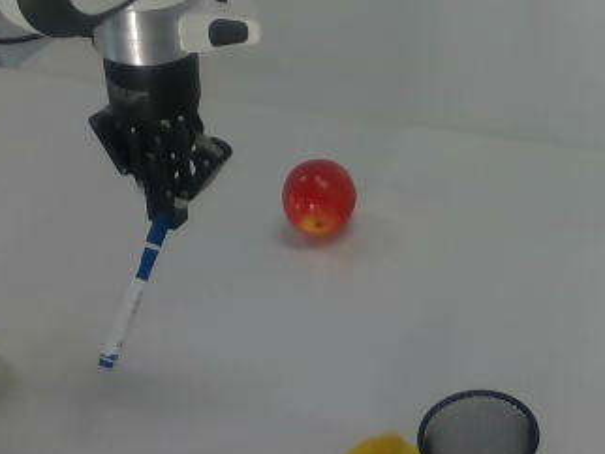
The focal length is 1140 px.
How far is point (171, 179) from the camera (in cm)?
96.5
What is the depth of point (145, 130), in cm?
95.0
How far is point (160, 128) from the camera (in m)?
0.939
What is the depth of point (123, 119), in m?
0.958
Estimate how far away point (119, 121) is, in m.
0.962
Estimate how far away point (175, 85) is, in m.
0.900
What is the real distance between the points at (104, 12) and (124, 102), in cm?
13.3
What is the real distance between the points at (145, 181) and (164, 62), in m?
0.132
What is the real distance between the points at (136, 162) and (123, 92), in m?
0.088
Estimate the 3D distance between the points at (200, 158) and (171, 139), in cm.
2.9
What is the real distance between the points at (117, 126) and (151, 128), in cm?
4.7
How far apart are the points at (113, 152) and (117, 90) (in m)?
0.097
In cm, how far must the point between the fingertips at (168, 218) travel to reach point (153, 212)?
1.6
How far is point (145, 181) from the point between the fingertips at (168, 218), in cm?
4.8
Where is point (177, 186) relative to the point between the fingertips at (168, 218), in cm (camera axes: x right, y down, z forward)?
1.5, -2.9, -4.2
